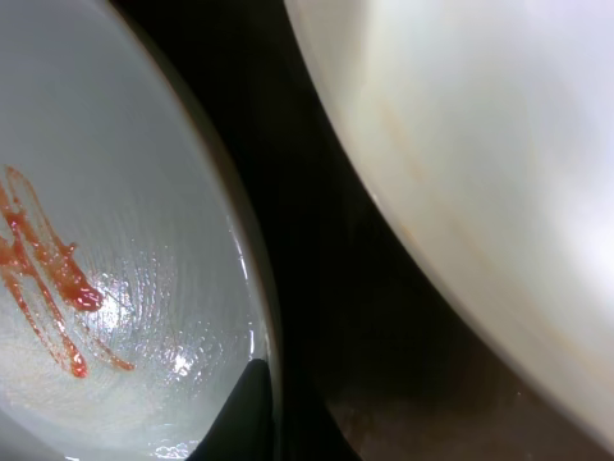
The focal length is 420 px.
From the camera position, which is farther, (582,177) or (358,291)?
(358,291)

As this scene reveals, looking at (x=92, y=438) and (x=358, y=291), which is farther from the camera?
(x=92, y=438)

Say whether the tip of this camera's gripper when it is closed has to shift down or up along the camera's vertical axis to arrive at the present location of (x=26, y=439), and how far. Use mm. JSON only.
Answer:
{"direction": "down", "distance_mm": 46}

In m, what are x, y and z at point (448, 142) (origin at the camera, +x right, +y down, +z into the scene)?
(0.024, -0.015, 0.072)

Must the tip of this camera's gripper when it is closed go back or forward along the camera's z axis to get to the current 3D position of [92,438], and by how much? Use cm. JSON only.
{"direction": "forward", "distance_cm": 4.1}

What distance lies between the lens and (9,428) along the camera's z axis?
5.99 inches

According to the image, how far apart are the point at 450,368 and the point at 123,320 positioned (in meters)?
0.089

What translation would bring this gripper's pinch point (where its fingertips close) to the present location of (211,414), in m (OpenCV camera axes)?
(-0.019, 0.016, 0.019)

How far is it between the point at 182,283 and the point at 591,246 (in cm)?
8.6

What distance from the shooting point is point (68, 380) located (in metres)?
0.135

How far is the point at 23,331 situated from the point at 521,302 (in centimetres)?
14.9

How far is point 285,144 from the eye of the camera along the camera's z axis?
85mm

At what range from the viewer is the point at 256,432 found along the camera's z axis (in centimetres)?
6.3

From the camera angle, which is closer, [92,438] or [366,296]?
[366,296]

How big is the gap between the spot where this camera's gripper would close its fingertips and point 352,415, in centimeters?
2.1

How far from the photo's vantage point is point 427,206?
0.077 m

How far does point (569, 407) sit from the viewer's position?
3.12 inches

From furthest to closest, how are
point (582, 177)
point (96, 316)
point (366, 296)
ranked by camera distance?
point (96, 316), point (366, 296), point (582, 177)

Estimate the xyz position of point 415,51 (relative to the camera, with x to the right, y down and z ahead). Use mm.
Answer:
(17, -29, 68)

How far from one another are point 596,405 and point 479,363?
20 millimetres

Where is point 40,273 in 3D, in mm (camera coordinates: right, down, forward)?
(-84, 14, 124)

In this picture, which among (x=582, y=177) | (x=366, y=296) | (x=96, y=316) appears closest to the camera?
(x=582, y=177)

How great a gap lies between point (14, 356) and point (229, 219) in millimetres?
113

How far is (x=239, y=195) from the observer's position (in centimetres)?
8.9

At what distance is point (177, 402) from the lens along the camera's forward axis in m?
0.119

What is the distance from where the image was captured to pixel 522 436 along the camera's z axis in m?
0.085
